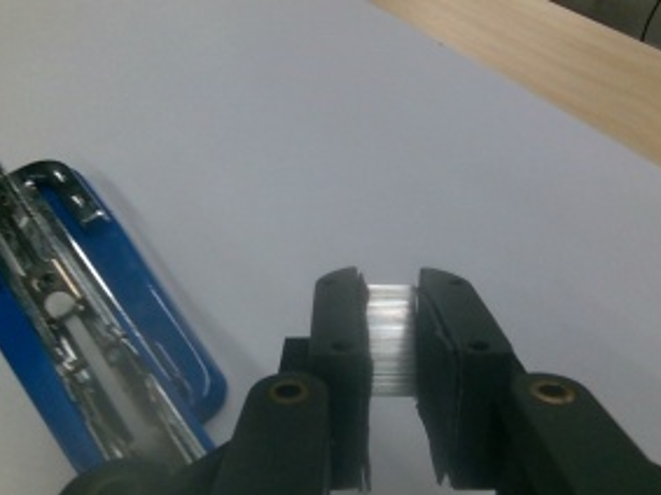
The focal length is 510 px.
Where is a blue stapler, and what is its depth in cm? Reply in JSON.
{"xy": [108, 356], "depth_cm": 13.9}
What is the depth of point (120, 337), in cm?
14.3
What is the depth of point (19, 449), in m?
0.159
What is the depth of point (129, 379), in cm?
13.5
